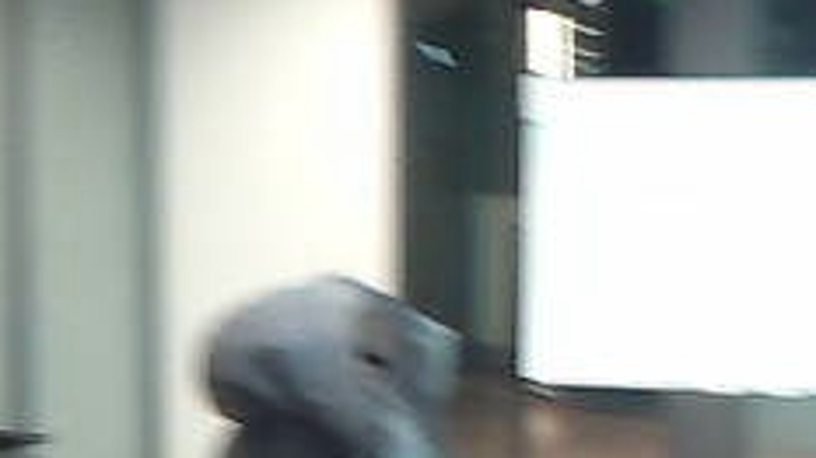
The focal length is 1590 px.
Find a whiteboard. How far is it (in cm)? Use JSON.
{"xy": [737, 235], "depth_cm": 287.9}
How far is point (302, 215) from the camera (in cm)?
481.1
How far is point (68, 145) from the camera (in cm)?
449.4
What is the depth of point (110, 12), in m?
4.72
